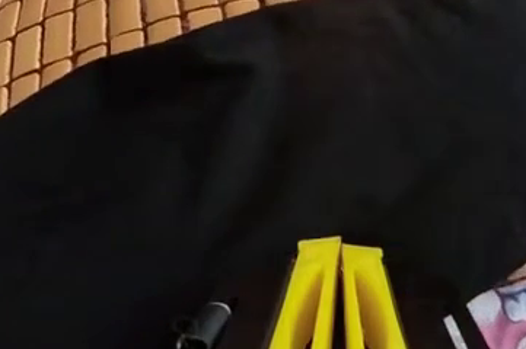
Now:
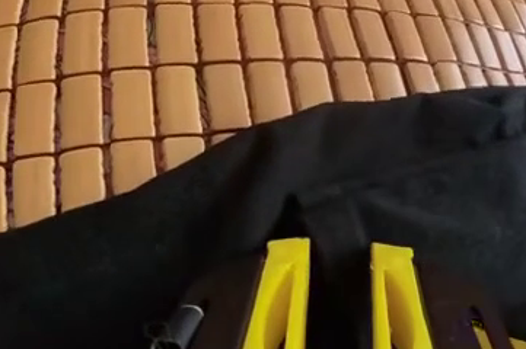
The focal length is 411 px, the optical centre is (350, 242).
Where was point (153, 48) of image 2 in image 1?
out of view
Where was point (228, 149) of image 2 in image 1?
moved
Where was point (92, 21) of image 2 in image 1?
out of view
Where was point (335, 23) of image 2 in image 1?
out of view
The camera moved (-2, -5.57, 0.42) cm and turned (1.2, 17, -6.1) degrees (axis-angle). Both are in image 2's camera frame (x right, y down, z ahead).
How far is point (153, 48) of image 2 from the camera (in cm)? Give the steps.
Same point in image 1: out of view, so can't triangulate
Depth by eye ≈ 17.2 cm
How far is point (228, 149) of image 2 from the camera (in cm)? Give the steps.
Same point in image 1: it moved, so can't triangulate
Depth by eye ≈ 16.3 cm
